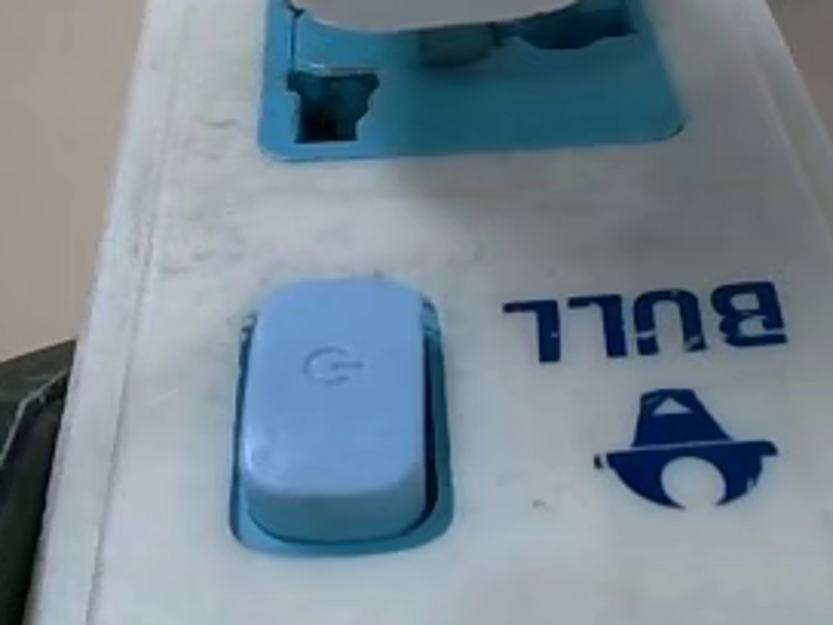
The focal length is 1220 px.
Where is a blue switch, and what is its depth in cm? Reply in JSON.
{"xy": [332, 458], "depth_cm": 6.6}
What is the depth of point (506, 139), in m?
0.087
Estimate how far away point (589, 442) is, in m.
0.069
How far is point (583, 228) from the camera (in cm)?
8.1
